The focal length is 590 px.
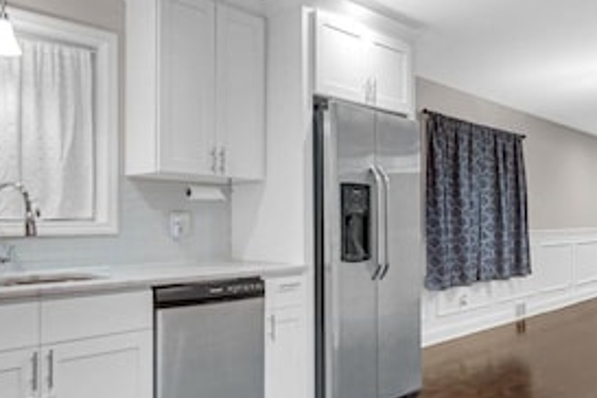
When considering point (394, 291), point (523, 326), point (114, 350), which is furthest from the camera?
point (523, 326)

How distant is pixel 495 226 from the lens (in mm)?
6089

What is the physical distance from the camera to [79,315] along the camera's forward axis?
221 cm

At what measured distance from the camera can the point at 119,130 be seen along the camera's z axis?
305cm

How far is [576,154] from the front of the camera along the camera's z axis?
8.26 m

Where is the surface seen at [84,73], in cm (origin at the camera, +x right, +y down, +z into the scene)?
(-109, -63, 297)

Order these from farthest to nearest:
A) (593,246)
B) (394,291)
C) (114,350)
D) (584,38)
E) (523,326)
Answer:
(593,246)
(523,326)
(584,38)
(394,291)
(114,350)

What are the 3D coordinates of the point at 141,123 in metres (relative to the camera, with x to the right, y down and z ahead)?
(-0.80, -0.37, 2.97)

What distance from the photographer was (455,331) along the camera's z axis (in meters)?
5.61

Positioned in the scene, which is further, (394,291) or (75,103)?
(394,291)

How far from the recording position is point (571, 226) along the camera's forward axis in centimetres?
804

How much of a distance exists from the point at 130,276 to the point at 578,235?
23.8 ft

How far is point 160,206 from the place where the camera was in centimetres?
322

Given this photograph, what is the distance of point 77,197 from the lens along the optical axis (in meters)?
2.91

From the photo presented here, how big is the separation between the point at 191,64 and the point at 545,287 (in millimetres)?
5818

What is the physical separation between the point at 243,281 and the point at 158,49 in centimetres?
121

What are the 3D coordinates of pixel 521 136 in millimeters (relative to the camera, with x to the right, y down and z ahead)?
(2458, -675, 6613)

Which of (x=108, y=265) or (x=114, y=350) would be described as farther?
(x=108, y=265)

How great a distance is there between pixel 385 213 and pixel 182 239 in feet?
3.88

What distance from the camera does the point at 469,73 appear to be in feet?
17.2

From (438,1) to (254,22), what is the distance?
1.11 m

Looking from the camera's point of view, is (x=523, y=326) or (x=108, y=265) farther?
(x=523, y=326)

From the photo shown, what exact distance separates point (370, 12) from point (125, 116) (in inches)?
63.3
